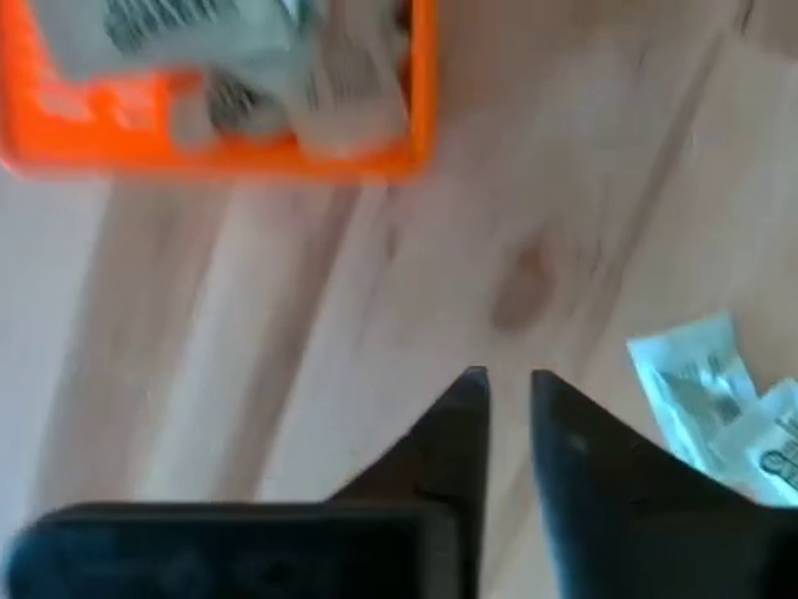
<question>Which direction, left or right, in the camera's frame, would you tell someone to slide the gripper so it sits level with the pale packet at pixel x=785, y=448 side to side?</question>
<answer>Right</answer>
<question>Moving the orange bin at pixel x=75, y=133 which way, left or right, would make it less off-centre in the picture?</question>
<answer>Right</answer>
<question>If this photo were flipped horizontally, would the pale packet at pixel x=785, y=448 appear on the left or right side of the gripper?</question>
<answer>Left</answer>
